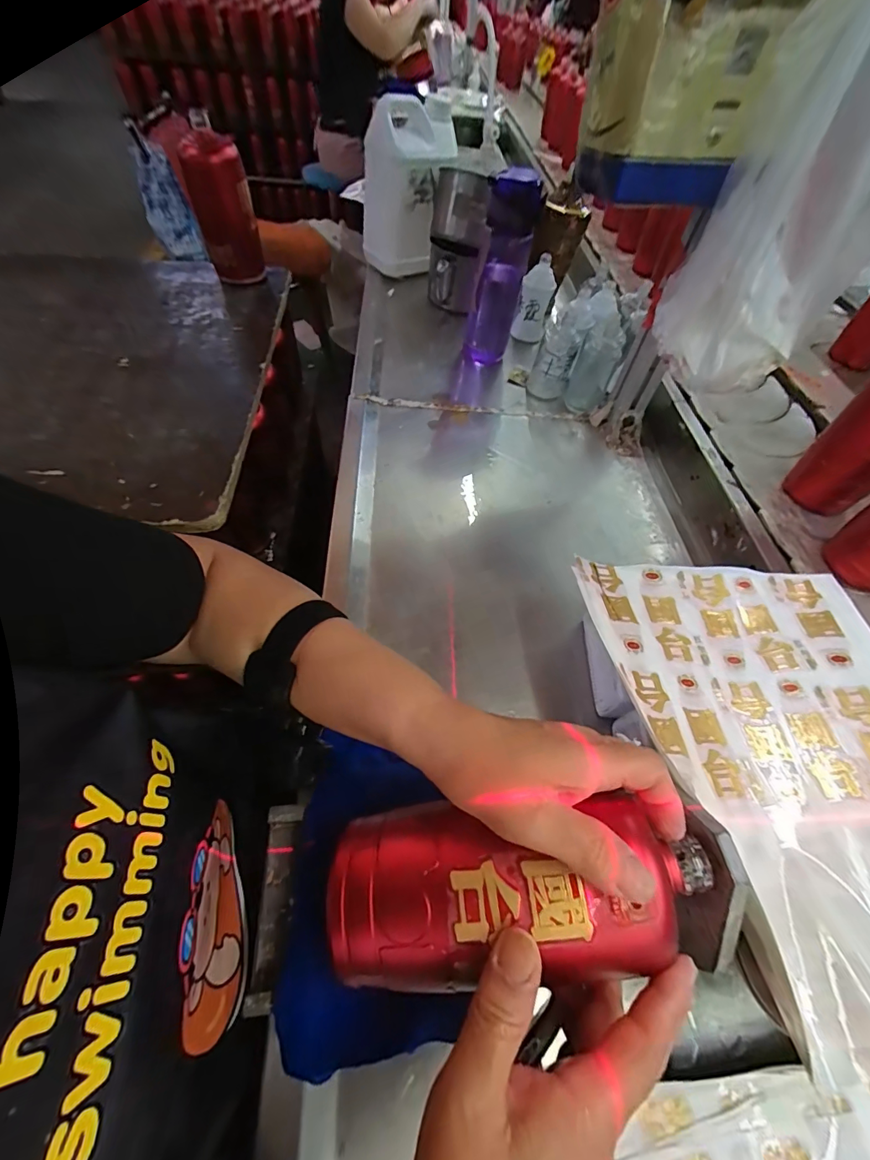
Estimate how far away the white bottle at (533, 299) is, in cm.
68.8
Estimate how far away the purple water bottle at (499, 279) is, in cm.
60.6
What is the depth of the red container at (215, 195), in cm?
62.7
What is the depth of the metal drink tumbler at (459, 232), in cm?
70.8
